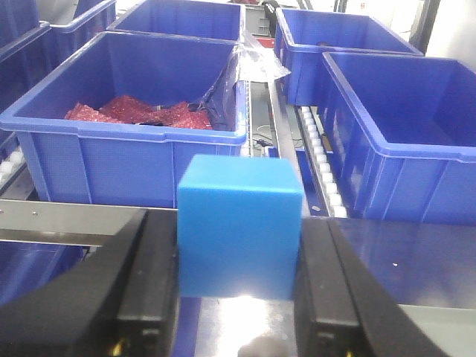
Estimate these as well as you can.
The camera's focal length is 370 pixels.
> Does the width of the blue block at (240, 204) fall short of 0.015 m?
No.
> To get to the bin at (400, 124), must the blue block at (240, 204) move right or left in the picture?
Right.
> If the blue block at (240, 204) is your reference, is the bin at (400, 124) up or down in this image?
Up.
> The bin at (400, 124) stays put; to reach it, must the blue block at (240, 204) move farther from the camera or closer to it?
Farther.
